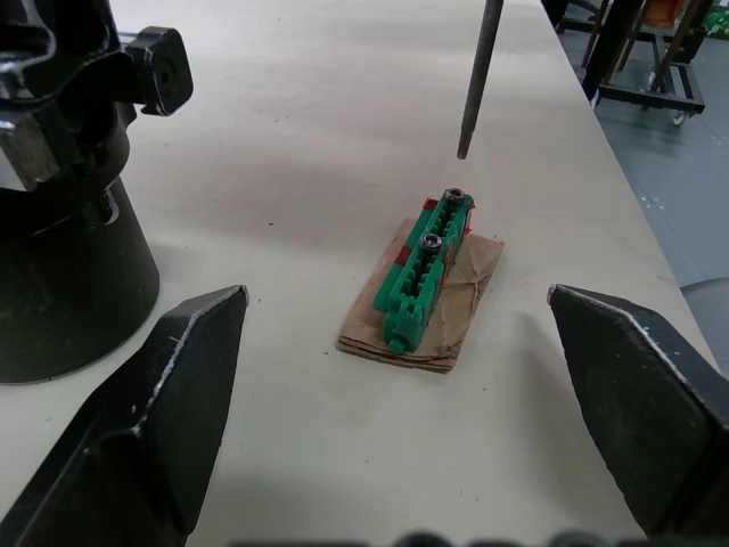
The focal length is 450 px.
Q: Guess how far the spot at (419, 246) is from the lens. Report lengths in centimeters.
A: 11.4 cm.
Q: Does the green holder seen at (425, 274) fall at a range of less than 5 cm from the camera?
A: no
Q: whats closer to the camera the spot at (275, 352) or the spot at (630, 396)
A: I'd say the spot at (630, 396).
Q: I want to know how far the spot at (280, 101) is from the camera. Report lengths in centimeters.
A: Close to 19.3 cm.
Q: depth of the spot at (362, 79)
Report lengths in centimeters.
A: 21.2 cm or so.
Q: Given the spot at (251, 195) and the spot at (410, 236), return the one farther from the camera.
A: The spot at (251, 195) is the more distant one.
